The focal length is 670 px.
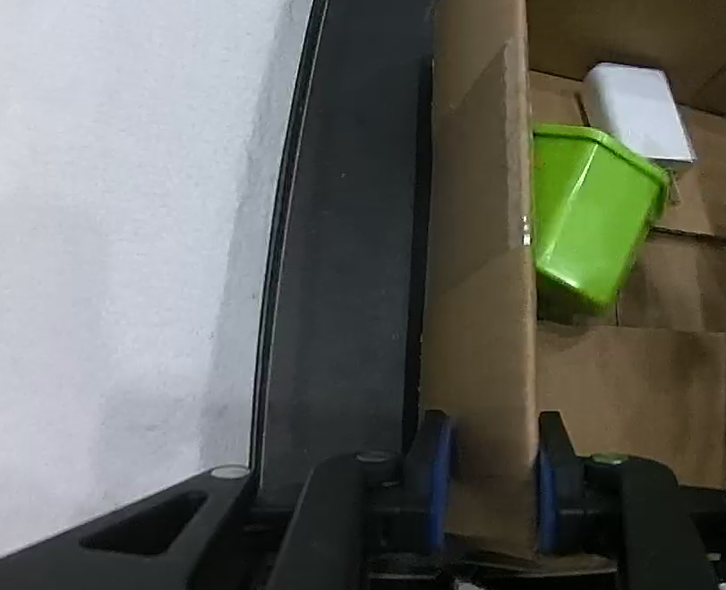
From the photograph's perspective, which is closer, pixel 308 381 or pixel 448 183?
pixel 448 183

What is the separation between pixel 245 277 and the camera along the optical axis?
23.6 centimetres

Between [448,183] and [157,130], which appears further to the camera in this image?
[157,130]

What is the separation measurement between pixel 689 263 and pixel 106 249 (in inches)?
9.08

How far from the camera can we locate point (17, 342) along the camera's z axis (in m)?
0.217

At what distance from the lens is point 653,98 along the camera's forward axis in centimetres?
24.7

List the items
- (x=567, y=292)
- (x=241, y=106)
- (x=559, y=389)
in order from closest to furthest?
1. (x=567, y=292)
2. (x=559, y=389)
3. (x=241, y=106)

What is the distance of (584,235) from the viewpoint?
0.656 feet

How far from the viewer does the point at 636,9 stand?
0.219 metres

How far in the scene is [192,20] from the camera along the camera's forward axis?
260 millimetres

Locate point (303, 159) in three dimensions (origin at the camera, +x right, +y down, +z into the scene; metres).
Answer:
(-0.024, -0.051, 0.251)

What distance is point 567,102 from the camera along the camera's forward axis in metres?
0.263

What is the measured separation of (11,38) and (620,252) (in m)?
0.262

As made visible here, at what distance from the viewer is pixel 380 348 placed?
0.237 meters

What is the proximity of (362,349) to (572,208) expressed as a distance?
8.8cm

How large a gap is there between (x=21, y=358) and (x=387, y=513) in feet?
0.580

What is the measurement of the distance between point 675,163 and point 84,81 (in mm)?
241

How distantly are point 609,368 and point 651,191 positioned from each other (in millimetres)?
67

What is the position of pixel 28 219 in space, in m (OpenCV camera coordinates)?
(-0.128, -0.026, 0.229)

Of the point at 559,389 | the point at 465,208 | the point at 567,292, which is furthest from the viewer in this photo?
the point at 559,389

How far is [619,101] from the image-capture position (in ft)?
0.800

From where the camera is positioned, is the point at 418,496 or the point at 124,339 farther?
the point at 124,339

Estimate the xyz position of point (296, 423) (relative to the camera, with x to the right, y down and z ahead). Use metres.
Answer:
(-0.023, 0.044, 0.226)
